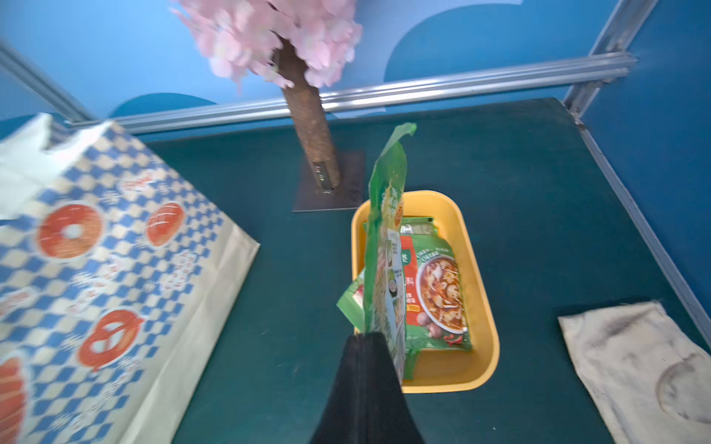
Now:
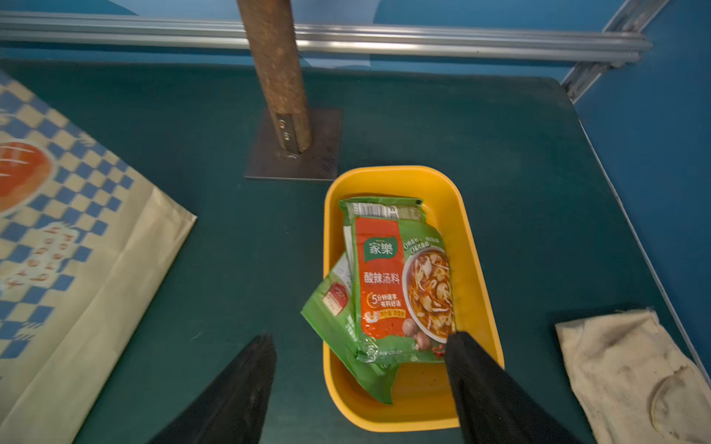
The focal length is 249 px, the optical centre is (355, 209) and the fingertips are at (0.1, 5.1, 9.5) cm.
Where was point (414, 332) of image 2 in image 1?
[427, 322]
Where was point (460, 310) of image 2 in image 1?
[468, 306]
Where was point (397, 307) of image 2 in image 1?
[412, 303]
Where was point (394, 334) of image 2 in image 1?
[410, 324]
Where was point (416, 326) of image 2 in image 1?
[429, 319]
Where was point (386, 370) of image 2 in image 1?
[408, 355]
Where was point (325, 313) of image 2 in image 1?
[355, 306]
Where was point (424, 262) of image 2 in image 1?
[435, 268]
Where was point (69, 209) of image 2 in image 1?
[191, 241]
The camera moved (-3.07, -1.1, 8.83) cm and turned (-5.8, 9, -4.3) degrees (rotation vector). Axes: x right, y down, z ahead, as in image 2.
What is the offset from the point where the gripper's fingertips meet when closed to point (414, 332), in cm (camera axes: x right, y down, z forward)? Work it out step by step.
Match in image 1: (427, 322)
Lens distortion: small
Without the rotation = (427, 322) rotated by (5.8, -9, 4.3) degrees = (377, 293)
Shift in y = 293 − 332 = -39 px
Pixels from centre = 293 − 209 = 84 px
Depth = (focal length × move down − pixels from centre × move ahead) ÷ shift = (249 × (-1.1) − 84 × 8.83) ÷ (-39) = (-273.9 − 741.72) ÷ (-39) = -1015.62 ÷ (-39) = 26.0 cm
Right of the camera ≈ 6.3 cm
Down from the camera ≈ 12.0 cm
Offset = (right, down, depth) − fingertips = (6.3, 12.0, 26.0) − (0.1, 5.1, 9.5) = (6.2, 6.9, 16.5) cm
Would the fingertips close on that exact spot? no
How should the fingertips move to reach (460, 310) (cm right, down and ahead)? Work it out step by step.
Match in image 1: (468, 306)
Lens distortion: small
Without the rotation = (468, 306) rotated by (5.8, -9, 4.3) degrees = (415, 280)
Shift in x = 415 − 460 = -45 px
Pixels from centre = 415 − 355 = 60 px
Depth = (focal length × move right − pixels from centre × move ahead) ÷ shift = (249 × (-3.07) − 60 × 8.83) ÷ (-45) = (-764.43 − 529.8) ÷ (-45) = -1294.23 ÷ (-45) = 28.8 cm
Right of the camera ≈ 12.1 cm
Down from the camera ≈ 10.9 cm
Offset = (right, down, depth) − fingertips = (12.1, 10.9, 28.8) − (0.1, 5.1, 9.5) = (12.0, 5.8, 19.3) cm
Would the fingertips close on that exact spot? no
